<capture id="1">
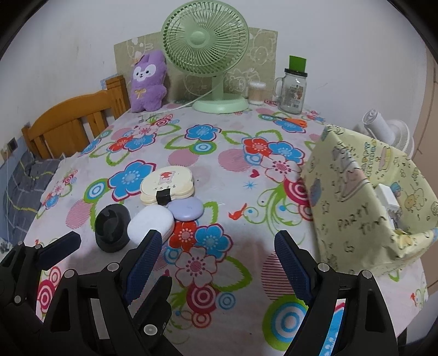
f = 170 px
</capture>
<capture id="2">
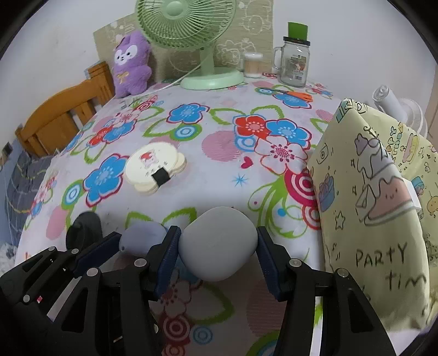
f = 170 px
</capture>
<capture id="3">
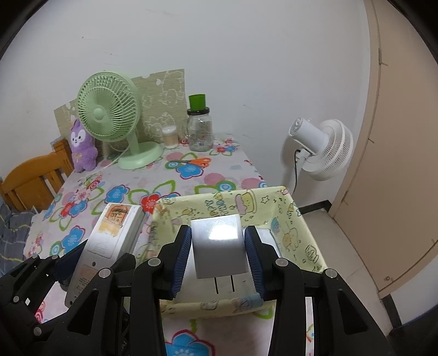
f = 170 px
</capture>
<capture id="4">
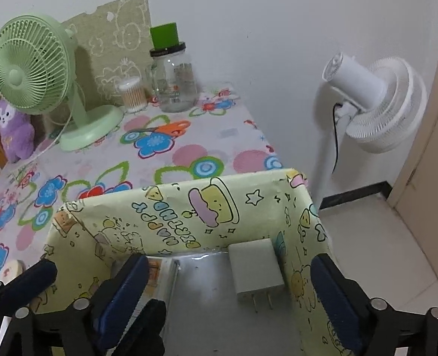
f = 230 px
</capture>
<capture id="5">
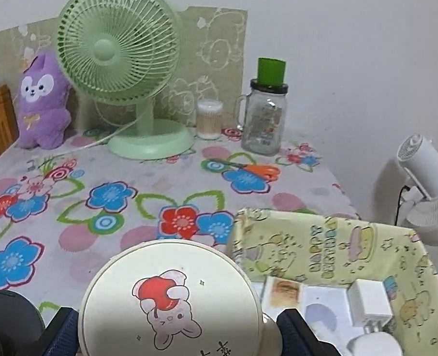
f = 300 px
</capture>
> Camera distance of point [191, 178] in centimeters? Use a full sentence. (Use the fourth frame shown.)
By my estimate, point [191, 178] is 31.0 cm from the camera.
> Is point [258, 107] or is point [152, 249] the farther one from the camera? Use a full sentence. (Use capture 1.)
Of point [258, 107] and point [152, 249], the one farther from the camera is point [258, 107].
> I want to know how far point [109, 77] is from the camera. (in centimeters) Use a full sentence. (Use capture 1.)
Point [109, 77] lies at roughly 45.6 cm from the camera.
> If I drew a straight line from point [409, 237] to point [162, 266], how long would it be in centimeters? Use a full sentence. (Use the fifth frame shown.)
The straight-line distance between point [409, 237] and point [162, 266] is 26.3 cm.
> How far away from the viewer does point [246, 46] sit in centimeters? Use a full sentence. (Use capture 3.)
The distance from the camera to point [246, 46] comes out to 45.6 cm.
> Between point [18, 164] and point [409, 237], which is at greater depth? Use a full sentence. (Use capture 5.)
Ranking point [18, 164] and point [409, 237] by depth, the farther comes out as point [18, 164].
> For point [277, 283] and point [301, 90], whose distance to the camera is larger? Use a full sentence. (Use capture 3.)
Of point [277, 283] and point [301, 90], the one farther from the camera is point [301, 90].
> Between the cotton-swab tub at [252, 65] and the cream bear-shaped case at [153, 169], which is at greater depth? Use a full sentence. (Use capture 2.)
Of the cotton-swab tub at [252, 65] and the cream bear-shaped case at [153, 169], the one with the larger depth is the cotton-swab tub.
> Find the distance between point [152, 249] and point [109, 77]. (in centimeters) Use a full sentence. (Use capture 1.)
The estimated distance from point [109, 77] to point [152, 249] is 71.1 cm.
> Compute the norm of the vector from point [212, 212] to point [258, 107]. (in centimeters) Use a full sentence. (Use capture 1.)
The distance separating point [212, 212] and point [258, 107] is roughly 40.9 cm.
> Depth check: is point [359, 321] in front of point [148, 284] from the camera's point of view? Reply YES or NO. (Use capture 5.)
NO.
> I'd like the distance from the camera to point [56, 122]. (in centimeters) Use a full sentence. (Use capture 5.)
The range from the camera to point [56, 122] is 55.6 cm.
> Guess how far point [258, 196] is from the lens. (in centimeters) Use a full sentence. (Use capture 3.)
The z-distance from the camera to point [258, 196] is 24.5 cm.
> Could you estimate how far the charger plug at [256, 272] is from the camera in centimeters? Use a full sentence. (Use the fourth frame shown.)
The distance from the camera to the charger plug at [256, 272] is 17.2 cm.
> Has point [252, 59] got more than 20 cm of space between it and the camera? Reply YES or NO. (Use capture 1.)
YES.
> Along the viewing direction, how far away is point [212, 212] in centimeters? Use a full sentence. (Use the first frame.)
Measured from the camera, point [212, 212] is 19.6 cm away.
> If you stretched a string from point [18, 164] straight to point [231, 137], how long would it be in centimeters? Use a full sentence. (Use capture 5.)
A string stretched from point [18, 164] to point [231, 137] would measure 45.7 cm.
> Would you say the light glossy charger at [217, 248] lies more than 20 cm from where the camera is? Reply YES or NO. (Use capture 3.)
NO.
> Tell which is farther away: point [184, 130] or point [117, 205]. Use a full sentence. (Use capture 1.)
Comparing point [184, 130] with point [117, 205], the object at greater depth is point [184, 130].
